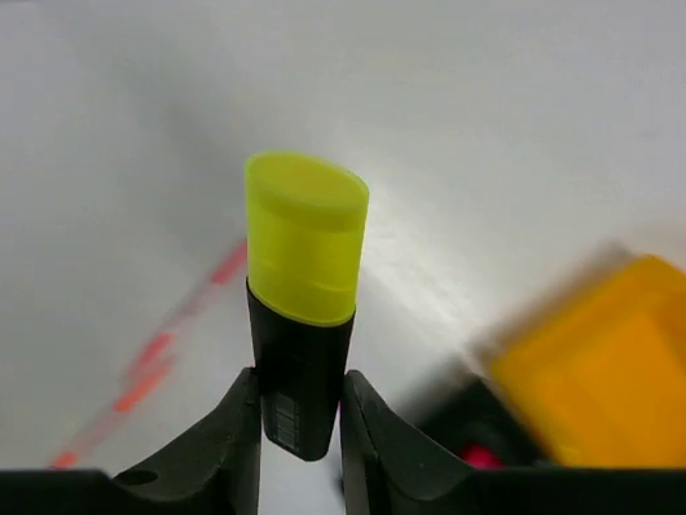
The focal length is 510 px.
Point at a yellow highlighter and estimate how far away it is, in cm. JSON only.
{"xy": [307, 206], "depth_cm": 10.5}
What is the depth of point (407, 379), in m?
0.35
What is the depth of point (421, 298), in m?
0.34
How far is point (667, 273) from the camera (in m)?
0.30
